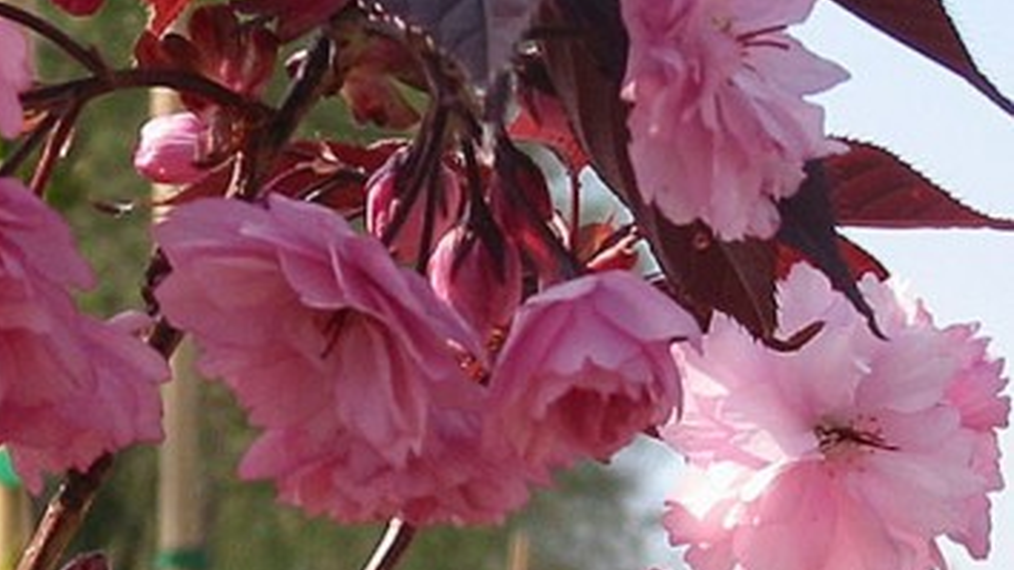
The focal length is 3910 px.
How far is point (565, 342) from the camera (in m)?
0.504
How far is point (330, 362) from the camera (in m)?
0.505
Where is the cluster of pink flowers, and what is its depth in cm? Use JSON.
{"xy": [405, 365], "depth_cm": 49.9}
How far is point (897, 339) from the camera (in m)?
0.577
